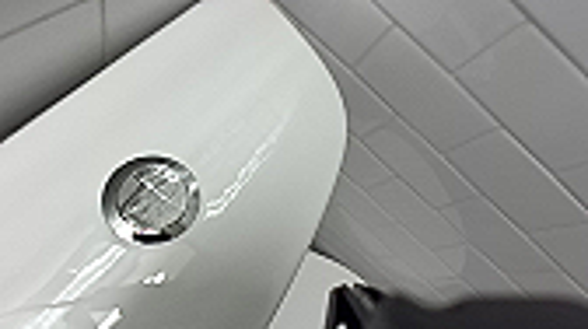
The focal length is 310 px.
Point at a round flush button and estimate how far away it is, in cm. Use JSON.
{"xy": [152, 190], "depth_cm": 21.2}
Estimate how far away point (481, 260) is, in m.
0.47
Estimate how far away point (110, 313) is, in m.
0.18
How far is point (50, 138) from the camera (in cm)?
20.3
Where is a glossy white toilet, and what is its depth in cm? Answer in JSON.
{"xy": [211, 110], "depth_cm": 25.0}
